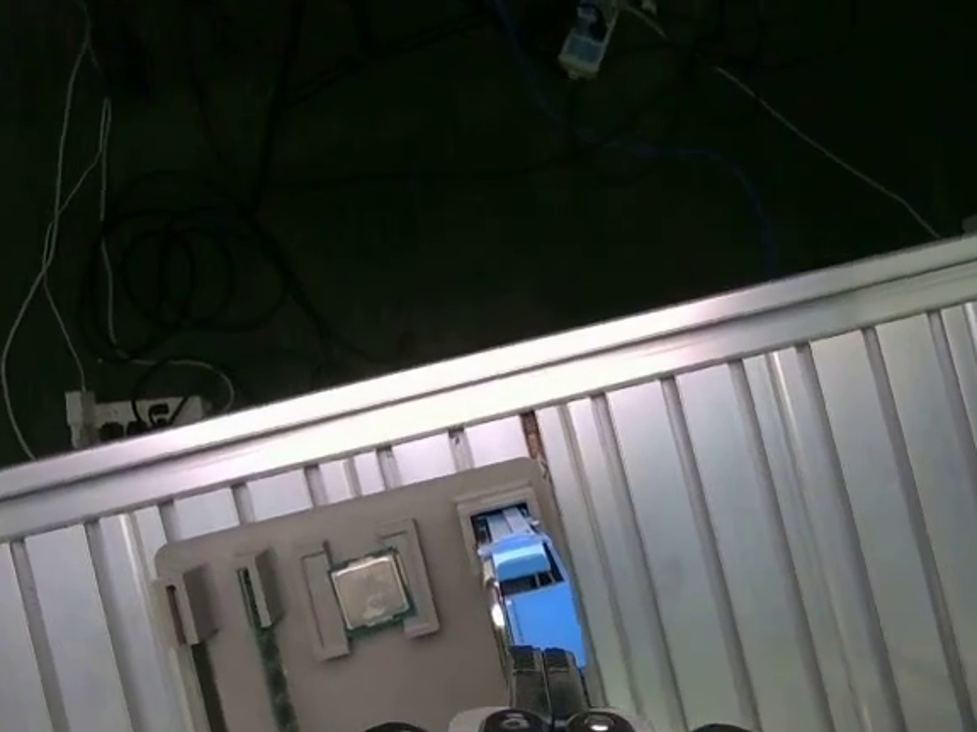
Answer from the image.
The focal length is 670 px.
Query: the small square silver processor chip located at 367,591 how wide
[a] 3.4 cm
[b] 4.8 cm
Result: [a]
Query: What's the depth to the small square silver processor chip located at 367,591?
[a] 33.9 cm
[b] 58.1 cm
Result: [a]
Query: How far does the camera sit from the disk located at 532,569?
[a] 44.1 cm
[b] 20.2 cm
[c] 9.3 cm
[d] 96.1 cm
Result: [b]
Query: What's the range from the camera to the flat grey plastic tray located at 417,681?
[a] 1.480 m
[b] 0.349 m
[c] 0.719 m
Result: [b]
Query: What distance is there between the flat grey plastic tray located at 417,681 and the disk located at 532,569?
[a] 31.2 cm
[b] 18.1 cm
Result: [b]
